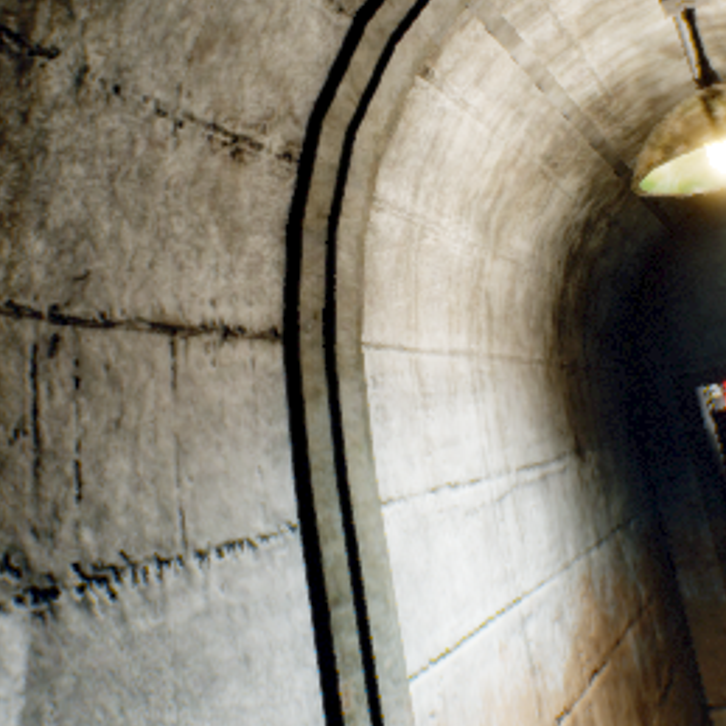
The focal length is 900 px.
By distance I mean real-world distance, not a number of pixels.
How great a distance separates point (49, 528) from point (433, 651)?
112cm

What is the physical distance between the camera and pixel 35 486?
1152mm

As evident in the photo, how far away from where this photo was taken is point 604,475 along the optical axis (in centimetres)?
386

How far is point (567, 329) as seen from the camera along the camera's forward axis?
3.67 metres

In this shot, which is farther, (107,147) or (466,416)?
(466,416)

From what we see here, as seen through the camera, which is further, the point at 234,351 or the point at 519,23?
the point at 519,23

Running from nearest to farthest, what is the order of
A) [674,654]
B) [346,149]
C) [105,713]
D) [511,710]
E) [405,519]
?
[105,713] < [346,149] < [405,519] < [511,710] < [674,654]

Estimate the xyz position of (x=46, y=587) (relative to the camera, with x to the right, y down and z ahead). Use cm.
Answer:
(-37, 25, 115)

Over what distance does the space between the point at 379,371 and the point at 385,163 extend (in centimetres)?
47

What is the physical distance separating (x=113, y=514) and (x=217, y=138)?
1.98 ft

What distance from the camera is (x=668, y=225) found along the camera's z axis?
4.56 metres

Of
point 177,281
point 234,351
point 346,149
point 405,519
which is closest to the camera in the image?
point 177,281

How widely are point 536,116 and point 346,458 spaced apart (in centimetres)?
133

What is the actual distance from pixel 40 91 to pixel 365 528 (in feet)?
3.24

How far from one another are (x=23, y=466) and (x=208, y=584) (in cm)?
39

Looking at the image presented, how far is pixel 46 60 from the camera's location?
1.13 metres

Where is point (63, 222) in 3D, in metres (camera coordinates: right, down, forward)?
(-0.40, -0.19, 1.20)

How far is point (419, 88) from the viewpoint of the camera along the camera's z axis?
77.8 inches

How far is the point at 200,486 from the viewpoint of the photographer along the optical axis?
1.44 m

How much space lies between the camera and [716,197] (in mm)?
4618

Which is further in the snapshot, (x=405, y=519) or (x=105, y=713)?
(x=405, y=519)

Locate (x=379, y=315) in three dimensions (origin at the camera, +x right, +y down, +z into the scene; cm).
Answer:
(4, -12, 207)

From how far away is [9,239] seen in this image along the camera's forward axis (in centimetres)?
113
